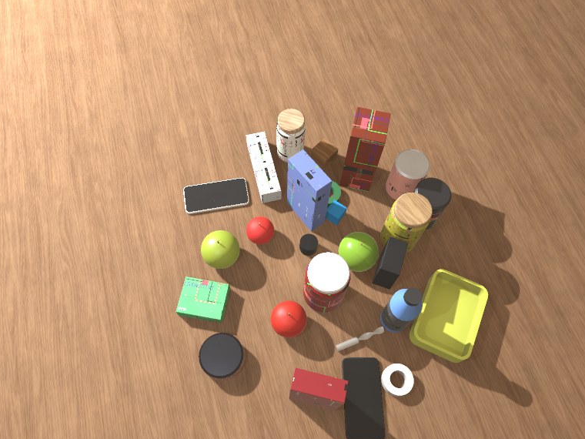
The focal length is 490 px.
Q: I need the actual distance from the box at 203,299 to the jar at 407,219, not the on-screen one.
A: Approx. 43.0 centimetres.
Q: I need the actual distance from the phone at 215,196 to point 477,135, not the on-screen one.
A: Approx. 65.2 centimetres.
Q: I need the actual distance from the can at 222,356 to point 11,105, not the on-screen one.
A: Approx. 83.3 centimetres.
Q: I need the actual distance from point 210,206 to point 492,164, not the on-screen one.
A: Approx. 66.9 centimetres.
